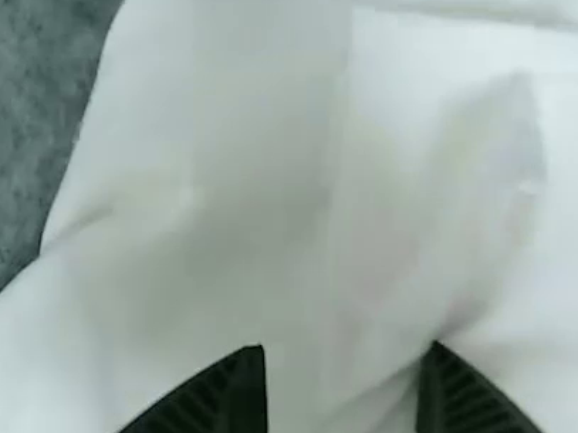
(1) From the white shirt at pixel [449, 169], how far is the surface at [463, 91], in centimetres? Digits only.
Solution: 1.6
(2) I want to know how far the surface at [463, 91] is from the camera. (in centimetres) Digits only.
Solution: 13.4
(3) How much distance separates the camera from the surface at [450, 284], in centimetres? Digits only.
Solution: 13.3
(4) What's the length of the vector from the surface at [306, 270] to the surface at [450, 284], in centimetres? Digits only.
Solution: 3.2
